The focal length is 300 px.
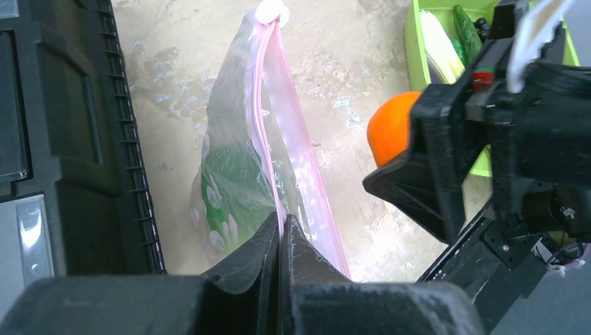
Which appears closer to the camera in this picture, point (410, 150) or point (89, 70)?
point (410, 150)

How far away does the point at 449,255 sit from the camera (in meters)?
0.465

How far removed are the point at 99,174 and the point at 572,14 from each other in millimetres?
771

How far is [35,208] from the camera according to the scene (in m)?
0.211

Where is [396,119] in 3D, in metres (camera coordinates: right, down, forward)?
(0.067, -0.034, 0.207)

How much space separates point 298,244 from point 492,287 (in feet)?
1.608

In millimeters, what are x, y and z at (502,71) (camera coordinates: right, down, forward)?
(87, -42, 127)

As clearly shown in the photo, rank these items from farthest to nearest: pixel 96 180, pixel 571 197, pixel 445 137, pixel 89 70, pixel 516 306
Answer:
pixel 516 306 → pixel 571 197 → pixel 89 70 → pixel 96 180 → pixel 445 137

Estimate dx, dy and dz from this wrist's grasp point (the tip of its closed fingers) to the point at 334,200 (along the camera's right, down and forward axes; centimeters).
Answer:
(6.1, 2.4, 31.1)

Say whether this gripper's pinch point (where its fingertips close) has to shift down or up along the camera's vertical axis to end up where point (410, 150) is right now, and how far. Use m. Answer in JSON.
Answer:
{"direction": "up", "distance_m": 0.034}

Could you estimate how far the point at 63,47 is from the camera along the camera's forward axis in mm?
262

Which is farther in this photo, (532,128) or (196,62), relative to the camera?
(196,62)

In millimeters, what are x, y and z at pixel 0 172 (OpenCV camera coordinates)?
(-214, 2, 213)

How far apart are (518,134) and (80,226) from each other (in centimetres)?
28.8

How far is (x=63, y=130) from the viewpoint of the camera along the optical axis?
239 millimetres

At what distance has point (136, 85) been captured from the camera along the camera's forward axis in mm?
455

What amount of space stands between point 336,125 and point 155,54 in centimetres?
30.9

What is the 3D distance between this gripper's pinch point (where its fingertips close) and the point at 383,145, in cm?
10.3

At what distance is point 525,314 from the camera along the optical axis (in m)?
0.455

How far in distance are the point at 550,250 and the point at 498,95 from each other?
1.669ft

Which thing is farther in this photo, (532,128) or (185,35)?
(185,35)

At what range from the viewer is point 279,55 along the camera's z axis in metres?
0.152

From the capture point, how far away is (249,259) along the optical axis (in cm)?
8.6

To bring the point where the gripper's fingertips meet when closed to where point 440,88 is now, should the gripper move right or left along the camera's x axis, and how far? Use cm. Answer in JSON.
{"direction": "right", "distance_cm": 6.9}

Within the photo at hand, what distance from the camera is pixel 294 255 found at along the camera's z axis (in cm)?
9.0

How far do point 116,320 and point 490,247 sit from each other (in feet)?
1.818

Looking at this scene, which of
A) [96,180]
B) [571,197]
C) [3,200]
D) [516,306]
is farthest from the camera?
[516,306]
